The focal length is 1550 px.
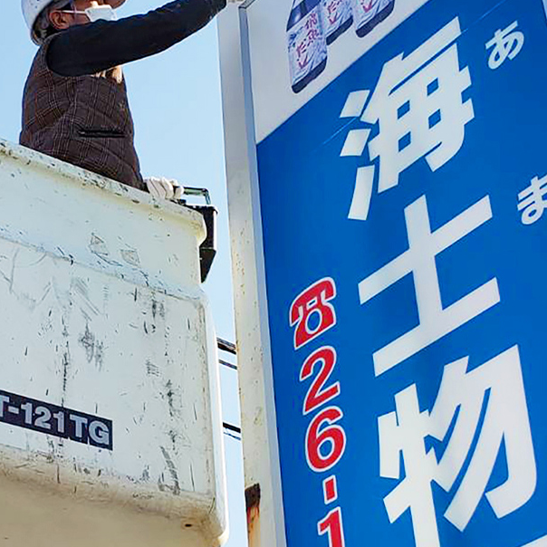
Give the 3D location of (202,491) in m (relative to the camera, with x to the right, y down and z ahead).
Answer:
(-0.19, 0.57, 4.05)

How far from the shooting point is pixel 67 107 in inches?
195

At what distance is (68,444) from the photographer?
3.85 meters

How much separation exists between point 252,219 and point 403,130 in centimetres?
67

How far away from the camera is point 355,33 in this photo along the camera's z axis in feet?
14.7

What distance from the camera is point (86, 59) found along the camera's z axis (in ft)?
16.2

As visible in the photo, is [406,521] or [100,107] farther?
[100,107]

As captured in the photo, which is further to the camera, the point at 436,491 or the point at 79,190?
the point at 79,190

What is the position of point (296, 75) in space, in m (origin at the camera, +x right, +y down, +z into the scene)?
(0.07, -0.60, 4.65)

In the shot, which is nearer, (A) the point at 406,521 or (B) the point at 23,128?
(A) the point at 406,521

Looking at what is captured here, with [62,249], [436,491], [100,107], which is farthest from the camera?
[100,107]

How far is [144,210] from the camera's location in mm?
4489

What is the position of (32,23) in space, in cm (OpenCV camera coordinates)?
(-85, -88, 539)

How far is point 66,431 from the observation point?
3.86 metres

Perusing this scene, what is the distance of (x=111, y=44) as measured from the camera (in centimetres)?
490

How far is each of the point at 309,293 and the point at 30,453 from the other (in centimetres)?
90

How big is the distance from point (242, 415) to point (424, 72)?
1.07 meters

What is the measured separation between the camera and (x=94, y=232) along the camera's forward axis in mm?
4328

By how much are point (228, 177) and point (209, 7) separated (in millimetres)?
594

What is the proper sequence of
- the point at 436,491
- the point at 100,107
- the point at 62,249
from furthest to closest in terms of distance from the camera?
the point at 100,107, the point at 62,249, the point at 436,491

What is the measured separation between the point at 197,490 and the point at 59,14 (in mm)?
2041

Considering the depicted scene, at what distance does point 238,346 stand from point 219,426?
0.94 feet

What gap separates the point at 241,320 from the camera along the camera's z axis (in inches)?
175
